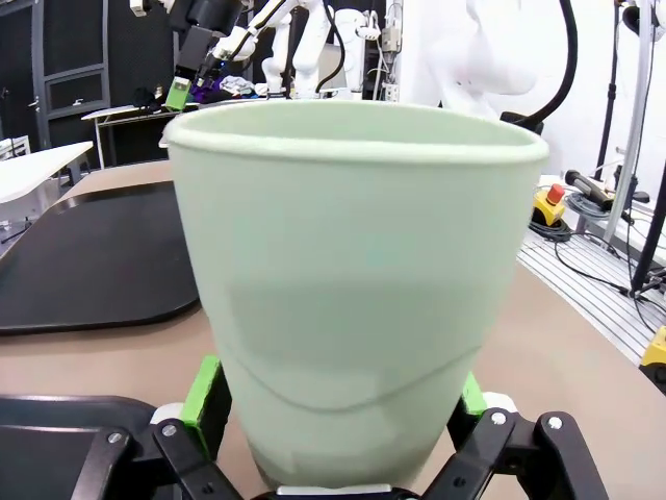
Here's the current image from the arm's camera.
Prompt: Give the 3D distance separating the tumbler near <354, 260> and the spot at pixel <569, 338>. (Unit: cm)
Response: 27.3 centimeters

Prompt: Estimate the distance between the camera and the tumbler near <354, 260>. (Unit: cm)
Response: 5.5 centimeters

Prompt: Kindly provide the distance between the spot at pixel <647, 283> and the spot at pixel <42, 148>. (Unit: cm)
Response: 522.6 centimeters

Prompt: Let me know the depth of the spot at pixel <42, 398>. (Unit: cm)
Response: 16.1 centimeters

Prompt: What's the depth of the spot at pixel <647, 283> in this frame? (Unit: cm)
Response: 50.9 centimeters

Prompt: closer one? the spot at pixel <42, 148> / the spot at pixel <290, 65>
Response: the spot at pixel <290, 65>

